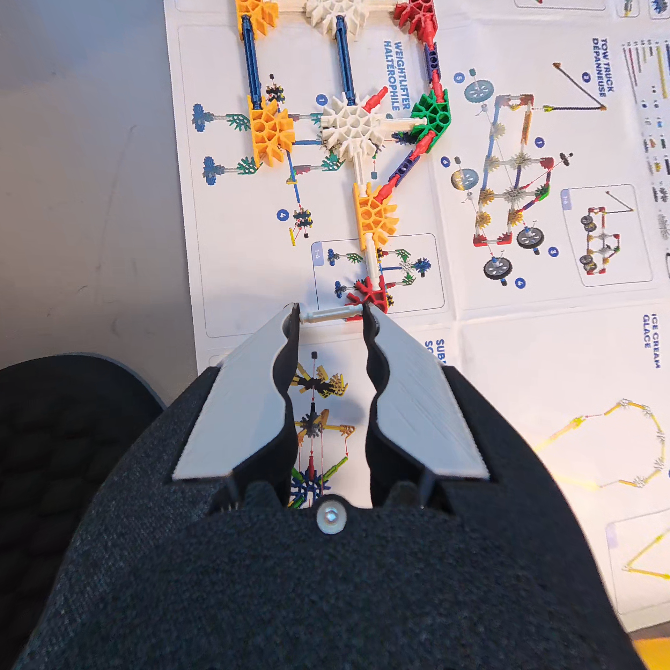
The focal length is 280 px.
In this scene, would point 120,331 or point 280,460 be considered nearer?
point 280,460

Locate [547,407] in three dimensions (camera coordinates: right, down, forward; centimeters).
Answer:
(12.7, 4.4, 16.8)

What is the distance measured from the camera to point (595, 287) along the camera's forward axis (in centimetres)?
17.7

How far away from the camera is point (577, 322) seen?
174 mm

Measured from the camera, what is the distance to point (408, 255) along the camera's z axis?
0.17m

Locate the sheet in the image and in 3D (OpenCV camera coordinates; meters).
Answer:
(543,344), at (0.127, 0.006, 0.171)

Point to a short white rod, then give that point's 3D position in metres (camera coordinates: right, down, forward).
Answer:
(331, 314), at (-0.002, -0.011, 0.150)

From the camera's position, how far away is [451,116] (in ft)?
0.57

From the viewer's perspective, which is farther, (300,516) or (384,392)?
(384,392)

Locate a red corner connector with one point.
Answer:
(369, 293)

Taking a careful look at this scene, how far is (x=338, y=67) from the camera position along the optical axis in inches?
6.60

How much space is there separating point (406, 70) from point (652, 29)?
18.4 centimetres

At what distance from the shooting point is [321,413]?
15.3 cm

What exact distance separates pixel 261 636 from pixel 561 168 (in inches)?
10.15

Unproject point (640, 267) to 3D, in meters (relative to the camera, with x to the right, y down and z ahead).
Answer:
(0.198, -0.044, 0.182)

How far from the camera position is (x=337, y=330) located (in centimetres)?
15.7

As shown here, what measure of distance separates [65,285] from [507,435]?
20.0 centimetres

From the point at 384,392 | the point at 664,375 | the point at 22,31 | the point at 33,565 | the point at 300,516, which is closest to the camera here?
the point at 300,516

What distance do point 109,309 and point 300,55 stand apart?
0.590 feet

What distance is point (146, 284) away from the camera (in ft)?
0.48
